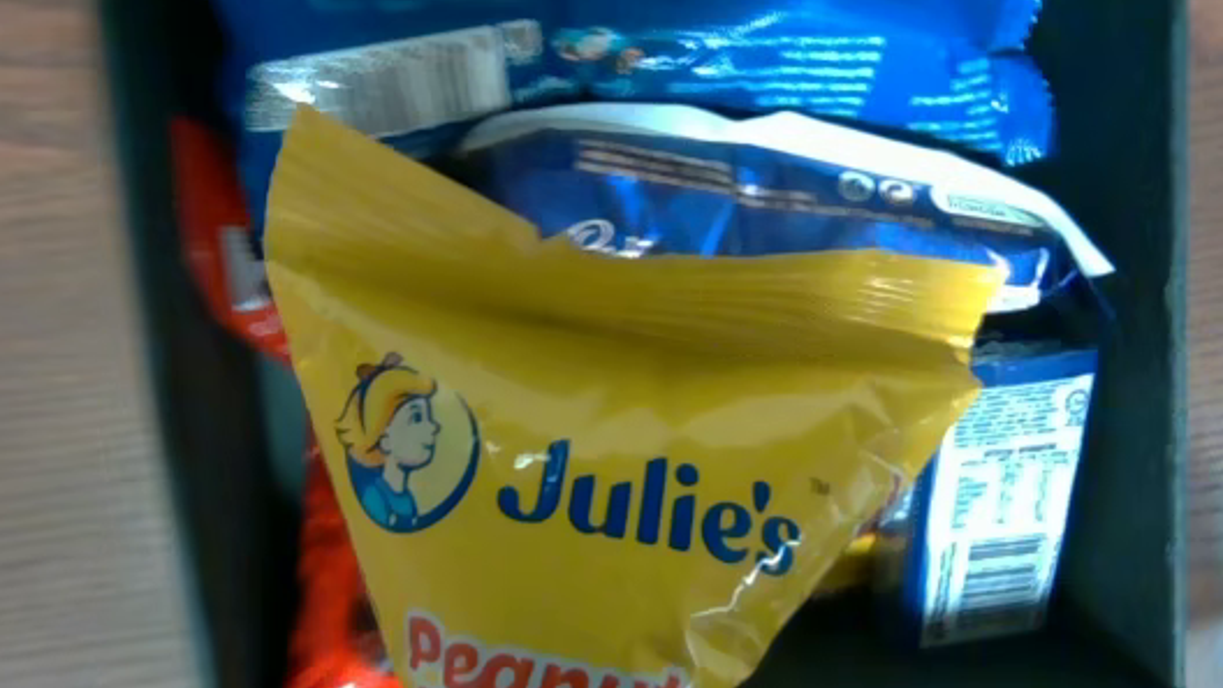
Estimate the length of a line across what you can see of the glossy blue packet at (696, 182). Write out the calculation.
Real size: about 13.0 cm
Opposite edges: (461, 148), (1089, 241)
Size in the image = sqrt((1089 - 461)^2 + (241 - 148)^2) = 635 px
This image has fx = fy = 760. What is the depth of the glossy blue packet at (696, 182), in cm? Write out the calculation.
Distance = focal length * real size / size in the image = 760 * 13.0 / 635 = 15.6 cm
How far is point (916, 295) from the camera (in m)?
0.08
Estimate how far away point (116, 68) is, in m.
0.13
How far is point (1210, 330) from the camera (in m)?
0.24
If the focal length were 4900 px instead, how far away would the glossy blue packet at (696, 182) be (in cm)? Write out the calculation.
Distance = focal length * real size / size in the image = 4900 * 13.0 / 635 = 100.3 cm
